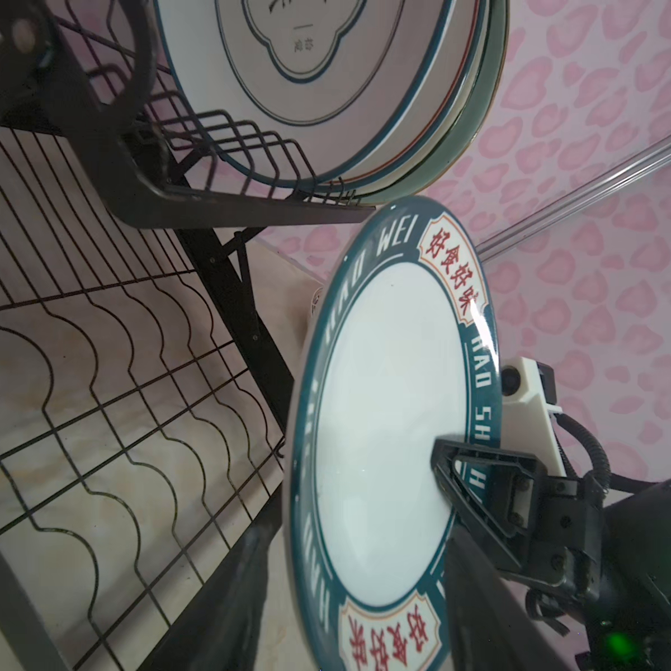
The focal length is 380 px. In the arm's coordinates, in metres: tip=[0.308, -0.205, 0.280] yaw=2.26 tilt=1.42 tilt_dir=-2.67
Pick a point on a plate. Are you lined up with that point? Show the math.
Plate: pixel (398, 383)
Where the gripper would land if lowered vertically: (298, 563)
Error right in the image ≈ 0.041 m
Error up in the image ≈ 0.083 m
Image right, in the arm's axes = (cos(yaw), sin(yaw)) = (cos(2.26), sin(2.26)) = (-0.636, 0.772)
Image up, in the arm's axes = (-sin(yaw), cos(yaw)) = (-0.772, -0.636)
Move = error right * image right + error up * image up = 0.041 * (-0.636, 0.772) + 0.083 * (-0.772, -0.636) = (-0.090, -0.021) m
Goal = tip + move = (0.308, -0.205) + (-0.090, -0.021) = (0.218, -0.226) m
Distance to move = sqrt((-0.090)^2 + (-0.021)^2) = 0.092 m
Lined up (within 0.02 m)? 0.092 >= 0.02, so no
